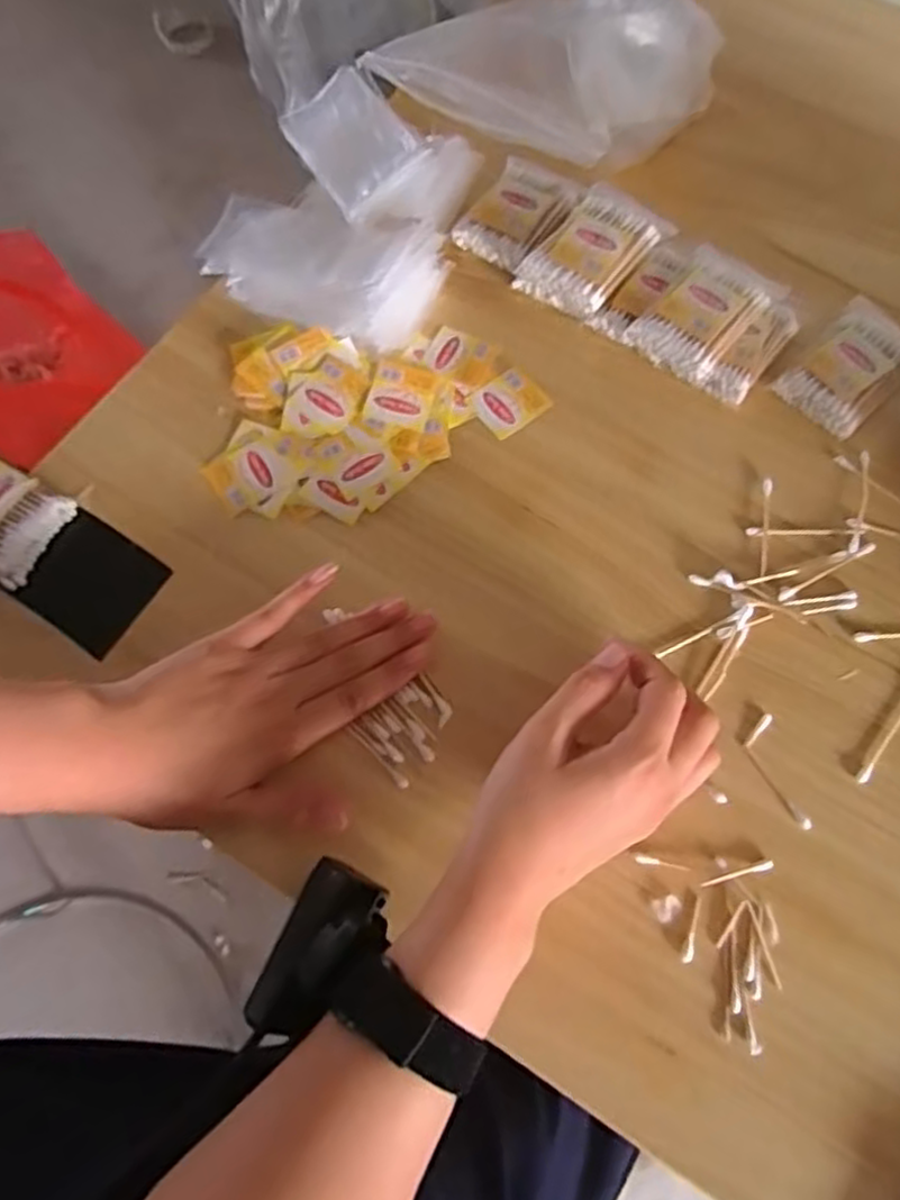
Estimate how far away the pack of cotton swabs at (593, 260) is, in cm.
51.2
